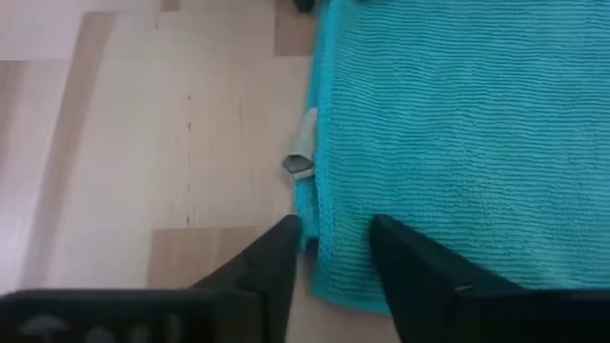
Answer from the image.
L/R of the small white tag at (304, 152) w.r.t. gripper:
left
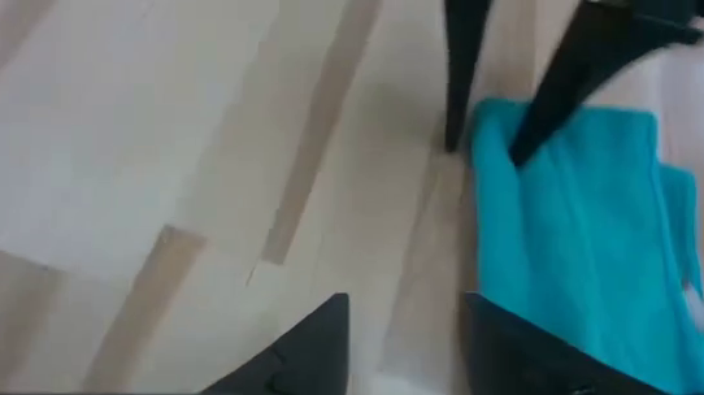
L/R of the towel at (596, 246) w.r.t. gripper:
right
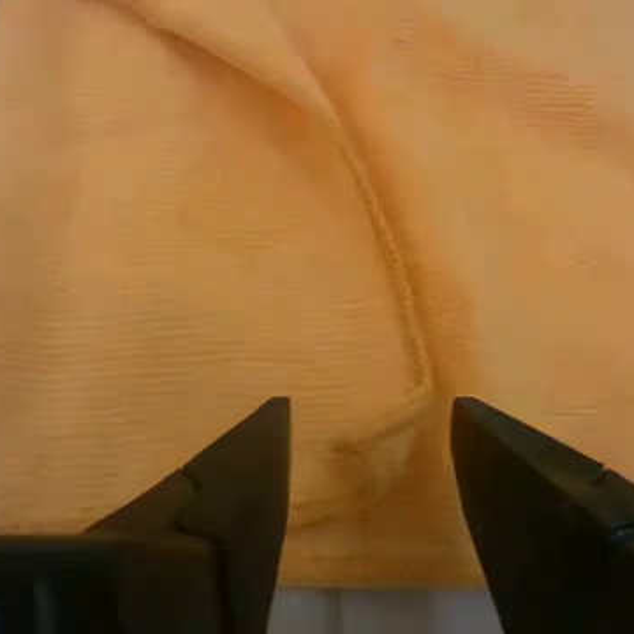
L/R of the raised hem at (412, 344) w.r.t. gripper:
right
